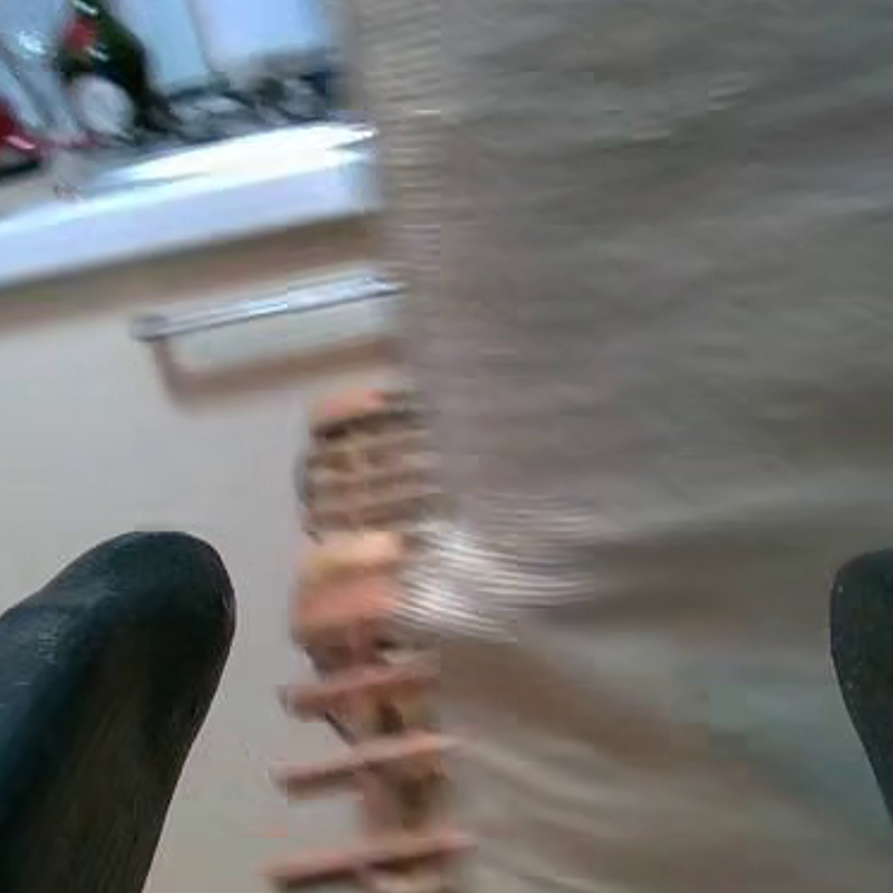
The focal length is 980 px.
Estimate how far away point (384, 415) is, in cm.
65.0
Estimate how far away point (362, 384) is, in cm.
68.4
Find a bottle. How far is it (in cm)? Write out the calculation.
Pixel: (101, 61)
Endpoints: (59, 65), (135, 36)
Apparent span = √((135 − 59)² + (65 − 36)²) = 81 px
Actual span ≈ 7.9 cm
Distance from the camera = focal length × actual span / apparent span = 980 × 7.9 / 81 = 95.6 cm
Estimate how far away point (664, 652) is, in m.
0.186
